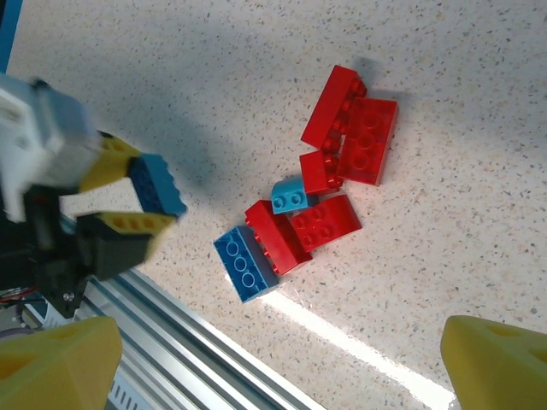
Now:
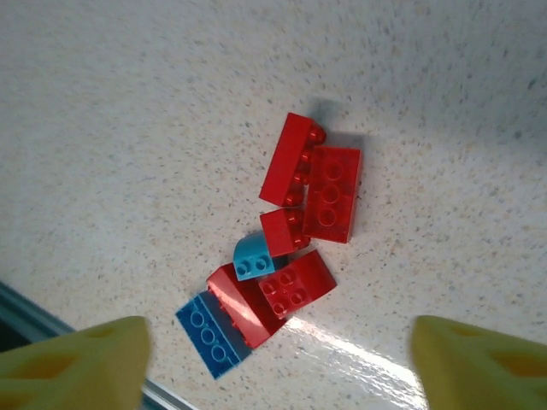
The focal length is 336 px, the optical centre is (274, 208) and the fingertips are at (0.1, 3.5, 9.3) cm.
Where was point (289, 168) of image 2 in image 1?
[330, 115]
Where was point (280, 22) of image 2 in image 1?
out of view
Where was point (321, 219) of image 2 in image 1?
[355, 163]
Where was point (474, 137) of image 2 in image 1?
[506, 96]
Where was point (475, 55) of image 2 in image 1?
[516, 19]
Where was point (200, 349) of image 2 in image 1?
[232, 275]
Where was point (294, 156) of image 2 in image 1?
[336, 104]
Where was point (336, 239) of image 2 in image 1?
[366, 181]
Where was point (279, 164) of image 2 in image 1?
[321, 111]
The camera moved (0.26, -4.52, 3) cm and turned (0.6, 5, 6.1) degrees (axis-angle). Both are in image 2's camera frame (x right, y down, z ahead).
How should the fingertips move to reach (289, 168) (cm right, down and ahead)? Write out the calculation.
Match in image 1: (330, 115)
Lens distortion: small
With the camera's turn undone = (330, 115) rotated by (-0.6, -5, -6.1) degrees = (290, 116)
Disparity in y = 116 − 168 = -52 px
Pixels from centre = 116 − 208 = -92 px
Depth = (focal length × move down − pixels from centre × move ahead) ÷ disparity = (336 × (-4.52) − (-92) × 3) ÷ (-52) = (-1518.72 − (-276)) ÷ (-52) = -1242.72 ÷ (-52) = 23.9 cm
Right of the camera = (x − centre x) × depth ÷ focal length = (289 − 274) × 23.9 ÷ 336 = 1.1 cm
Down from the camera = (y − centre y) × depth ÷ focal length = (168 − 208) × 23.9 ÷ 336 = -2.8 cm
From the fingertips = (right, down, depth) − fingertips = (1.1, -2.8, 23.9) − (0.1, 3.5, 9.3) = (1.0, -6.3, 14.6) cm
Would closing now pinch that exact spot? no
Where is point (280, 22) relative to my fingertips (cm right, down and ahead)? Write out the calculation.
Match in image 1: out of view, so can't triangulate
Depth by eye ≈ 26.6 cm
Right of the camera ≈ 0.5 cm
Down from the camera ≈ -14.9 cm
From the fingertips = (right, down, depth) − fingertips = (0.5, -14.9, 26.6) − (0.1, 3.5, 9.3) = (0.4, -18.4, 17.3) cm
Would closing now pinch that exact spot? no
